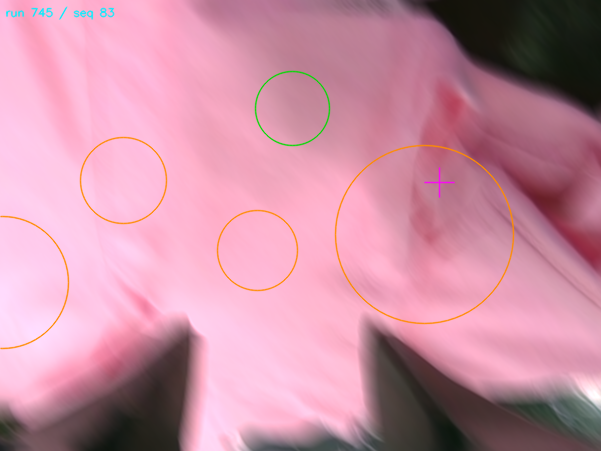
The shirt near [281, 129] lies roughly 5.7 centimeters from the fingertips.
